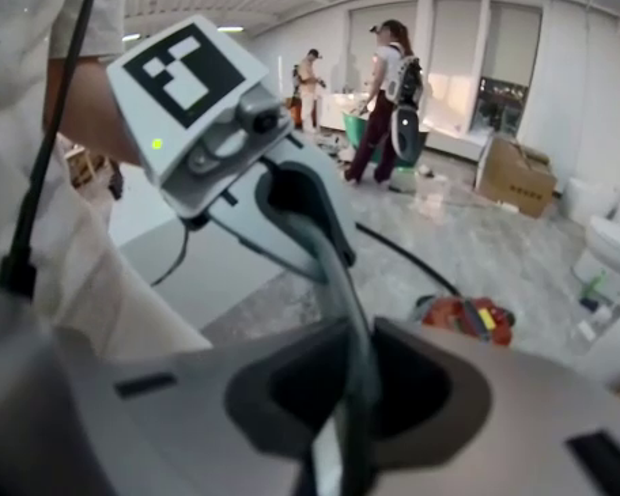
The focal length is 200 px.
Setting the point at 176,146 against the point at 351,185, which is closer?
the point at 176,146

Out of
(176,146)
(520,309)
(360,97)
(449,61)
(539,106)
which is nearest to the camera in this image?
(176,146)

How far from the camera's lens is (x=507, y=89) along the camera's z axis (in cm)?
150.6

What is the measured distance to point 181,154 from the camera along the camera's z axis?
0.101 metres

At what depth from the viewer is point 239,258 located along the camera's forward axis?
103.3cm

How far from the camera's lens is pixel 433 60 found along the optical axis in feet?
6.829

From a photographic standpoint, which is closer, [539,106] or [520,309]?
[520,309]

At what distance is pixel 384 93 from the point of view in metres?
1.319

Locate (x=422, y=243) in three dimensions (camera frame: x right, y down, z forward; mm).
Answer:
(771, -14, 1280)

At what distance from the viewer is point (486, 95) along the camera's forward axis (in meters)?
1.808

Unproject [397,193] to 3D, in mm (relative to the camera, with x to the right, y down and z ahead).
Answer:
(855, -533, 1837)

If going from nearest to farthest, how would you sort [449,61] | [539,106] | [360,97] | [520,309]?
[520,309], [539,106], [449,61], [360,97]

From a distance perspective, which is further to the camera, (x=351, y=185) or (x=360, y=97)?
(x=360, y=97)

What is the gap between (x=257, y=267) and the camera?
3.685 feet

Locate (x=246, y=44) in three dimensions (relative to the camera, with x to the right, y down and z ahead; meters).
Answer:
(-2.553, -6.542, 4.953)

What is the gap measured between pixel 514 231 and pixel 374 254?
1.344 m

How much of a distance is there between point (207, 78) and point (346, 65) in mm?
4872

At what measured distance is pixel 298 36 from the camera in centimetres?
355.2

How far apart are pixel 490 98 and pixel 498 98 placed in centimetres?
12.9

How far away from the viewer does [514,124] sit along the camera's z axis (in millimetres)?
1703

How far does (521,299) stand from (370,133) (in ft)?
5.691

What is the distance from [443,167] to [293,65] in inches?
185.34

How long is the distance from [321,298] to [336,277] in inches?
1.18
